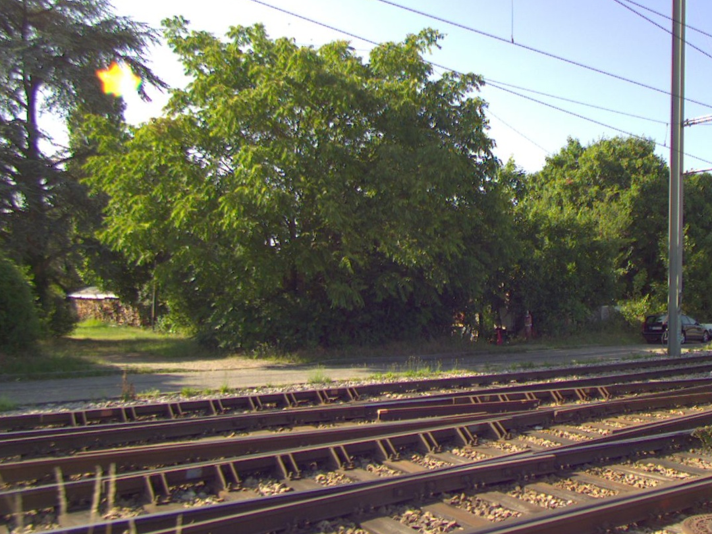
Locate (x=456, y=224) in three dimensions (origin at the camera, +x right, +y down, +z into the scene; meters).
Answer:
(3.21, -1.29, 20.74)

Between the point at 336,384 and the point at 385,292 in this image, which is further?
the point at 385,292

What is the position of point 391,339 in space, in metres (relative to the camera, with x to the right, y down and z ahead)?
(1.21, 2.34, 21.75)

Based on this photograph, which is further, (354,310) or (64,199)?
(64,199)

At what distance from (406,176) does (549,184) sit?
1160 inches

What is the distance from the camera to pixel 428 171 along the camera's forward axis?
18775mm

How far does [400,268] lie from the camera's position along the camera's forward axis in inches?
824

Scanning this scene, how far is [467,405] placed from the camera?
9.34m

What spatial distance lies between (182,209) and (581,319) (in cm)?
2222

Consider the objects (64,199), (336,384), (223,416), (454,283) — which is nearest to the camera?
(223,416)

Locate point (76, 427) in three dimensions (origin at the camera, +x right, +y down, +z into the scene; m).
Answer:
(-3.09, 1.72, 7.48)

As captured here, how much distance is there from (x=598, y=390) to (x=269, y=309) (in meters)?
11.2

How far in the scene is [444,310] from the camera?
23.0 m

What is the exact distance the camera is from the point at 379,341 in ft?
71.0

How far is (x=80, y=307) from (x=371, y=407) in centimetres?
5478

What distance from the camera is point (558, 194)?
42910mm

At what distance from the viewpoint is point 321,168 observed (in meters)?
17.9

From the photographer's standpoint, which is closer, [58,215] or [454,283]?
[454,283]

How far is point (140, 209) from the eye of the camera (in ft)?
64.0

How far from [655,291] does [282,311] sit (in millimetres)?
29894

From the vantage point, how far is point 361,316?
67.6 ft

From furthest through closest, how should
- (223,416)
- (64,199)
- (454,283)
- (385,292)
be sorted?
(64,199) → (454,283) → (385,292) → (223,416)

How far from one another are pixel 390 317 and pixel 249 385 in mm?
11228
